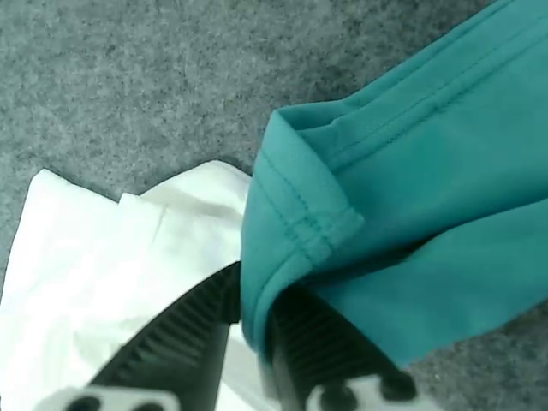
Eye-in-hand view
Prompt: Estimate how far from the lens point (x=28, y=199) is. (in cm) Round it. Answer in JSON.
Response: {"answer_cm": 18}

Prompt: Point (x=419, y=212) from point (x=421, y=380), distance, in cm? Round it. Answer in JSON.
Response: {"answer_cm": 8}

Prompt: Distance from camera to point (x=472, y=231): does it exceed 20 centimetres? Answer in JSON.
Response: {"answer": false}

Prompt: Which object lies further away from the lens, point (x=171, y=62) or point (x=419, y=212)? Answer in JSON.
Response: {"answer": "point (x=171, y=62)"}

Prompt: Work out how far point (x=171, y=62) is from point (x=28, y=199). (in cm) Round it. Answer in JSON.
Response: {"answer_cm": 9}

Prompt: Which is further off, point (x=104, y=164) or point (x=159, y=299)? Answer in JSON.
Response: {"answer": "point (x=104, y=164)"}

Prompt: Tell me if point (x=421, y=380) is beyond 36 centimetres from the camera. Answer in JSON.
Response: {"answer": false}

